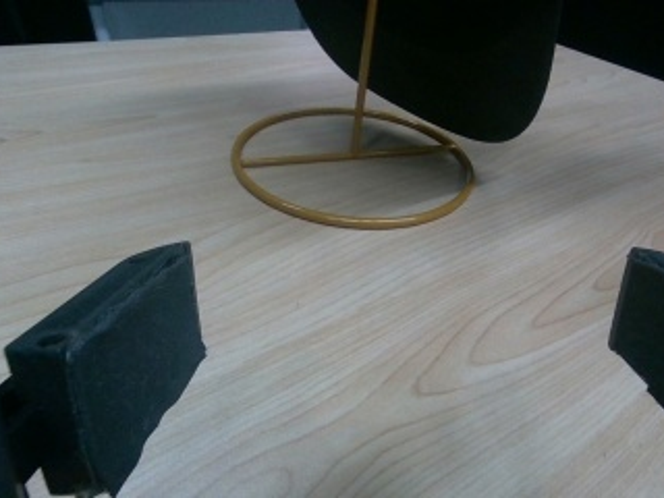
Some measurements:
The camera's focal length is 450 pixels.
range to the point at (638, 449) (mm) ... 151
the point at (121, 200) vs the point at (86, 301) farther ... point at (121, 200)
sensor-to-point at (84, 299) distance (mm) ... 73
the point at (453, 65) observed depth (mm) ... 234
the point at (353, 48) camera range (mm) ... 283
